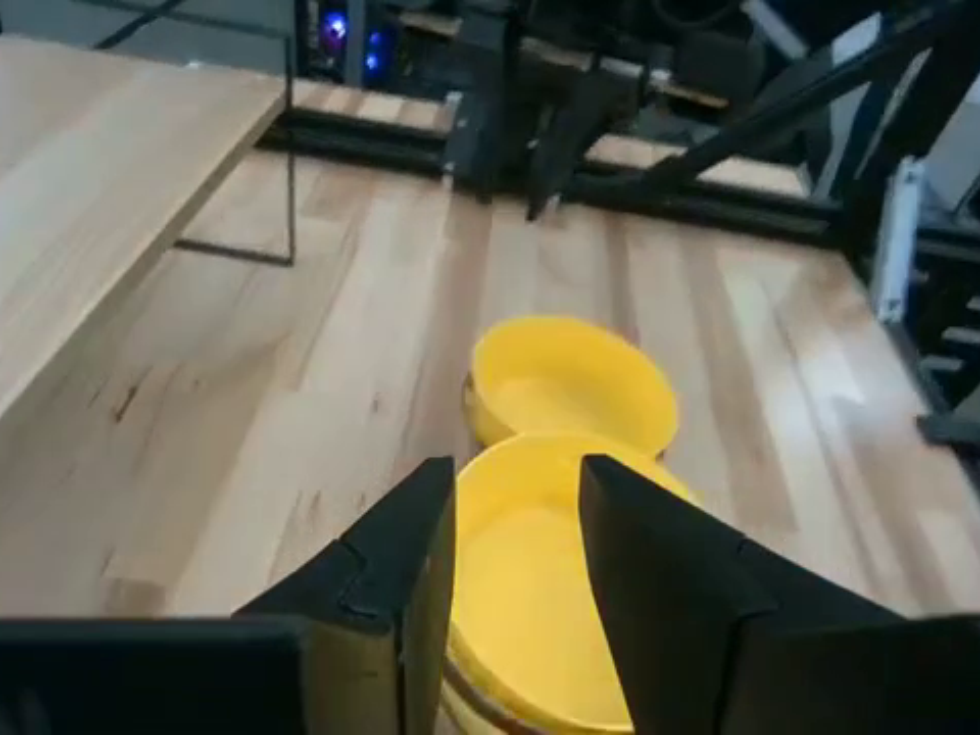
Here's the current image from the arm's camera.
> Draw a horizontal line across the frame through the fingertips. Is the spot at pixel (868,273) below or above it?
The spot at pixel (868,273) appears above the fingertips in the frame.
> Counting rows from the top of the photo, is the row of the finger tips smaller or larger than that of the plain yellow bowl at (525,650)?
The row number is smaller for the finger tips.
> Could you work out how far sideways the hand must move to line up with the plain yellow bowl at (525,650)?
Close to 1.4 centimetres right.
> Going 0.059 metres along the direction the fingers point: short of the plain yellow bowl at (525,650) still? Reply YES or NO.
YES
